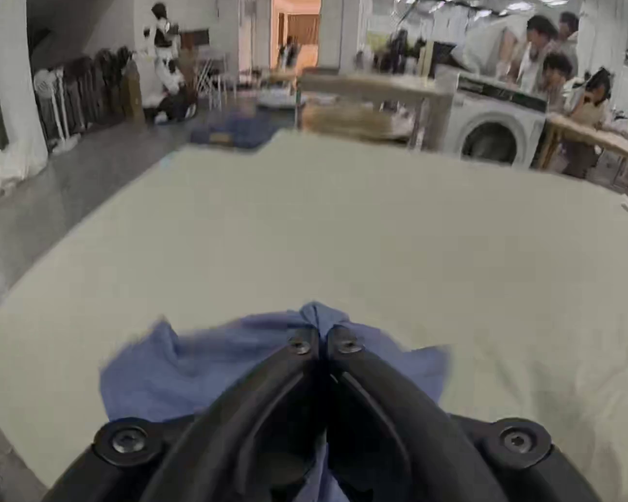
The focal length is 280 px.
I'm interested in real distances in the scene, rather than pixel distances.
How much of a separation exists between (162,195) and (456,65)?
2164mm

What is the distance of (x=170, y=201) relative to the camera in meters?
0.560

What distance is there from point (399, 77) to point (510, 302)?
1633 mm

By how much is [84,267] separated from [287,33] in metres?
6.354

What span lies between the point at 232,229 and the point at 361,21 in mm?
6368

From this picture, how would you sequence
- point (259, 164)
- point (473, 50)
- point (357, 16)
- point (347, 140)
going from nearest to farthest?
point (259, 164) → point (347, 140) → point (473, 50) → point (357, 16)

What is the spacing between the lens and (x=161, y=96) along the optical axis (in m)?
2.686

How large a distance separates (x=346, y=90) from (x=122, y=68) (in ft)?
11.874

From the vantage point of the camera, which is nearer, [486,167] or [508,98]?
[486,167]

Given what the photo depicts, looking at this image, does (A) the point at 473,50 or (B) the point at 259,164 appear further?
(A) the point at 473,50

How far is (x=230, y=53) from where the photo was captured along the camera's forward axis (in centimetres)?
444.8

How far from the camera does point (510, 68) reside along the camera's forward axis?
1.189 meters

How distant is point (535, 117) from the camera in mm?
1041

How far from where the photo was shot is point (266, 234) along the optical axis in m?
0.498

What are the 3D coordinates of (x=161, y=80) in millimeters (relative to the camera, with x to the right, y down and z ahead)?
(-1897, -2000, 2596)

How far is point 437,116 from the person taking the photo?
1.328 m

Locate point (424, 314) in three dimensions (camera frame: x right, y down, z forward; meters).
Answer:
(0.159, 0.096, 0.382)

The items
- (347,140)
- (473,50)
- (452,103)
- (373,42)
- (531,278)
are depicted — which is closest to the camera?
(531,278)

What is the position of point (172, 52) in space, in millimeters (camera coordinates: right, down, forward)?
(-1784, -2358, 2494)

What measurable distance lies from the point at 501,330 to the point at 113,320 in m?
0.573

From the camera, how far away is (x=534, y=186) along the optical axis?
739mm

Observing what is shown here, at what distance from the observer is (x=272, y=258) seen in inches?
17.98
